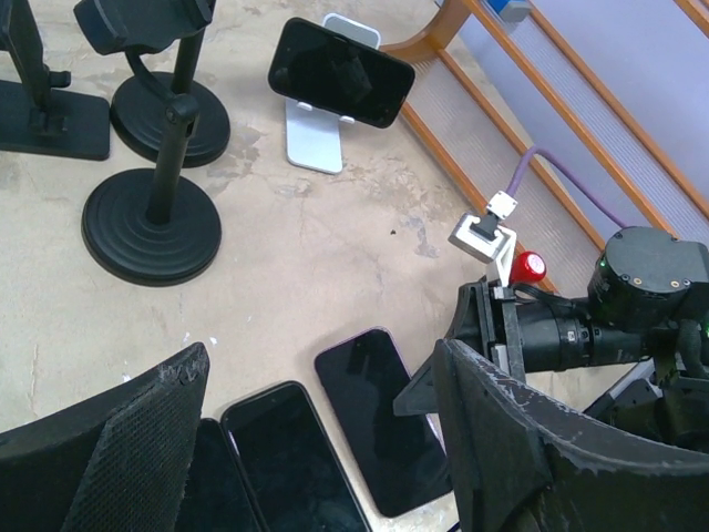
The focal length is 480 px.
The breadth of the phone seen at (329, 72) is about 74mm.
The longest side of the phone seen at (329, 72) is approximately 148mm.
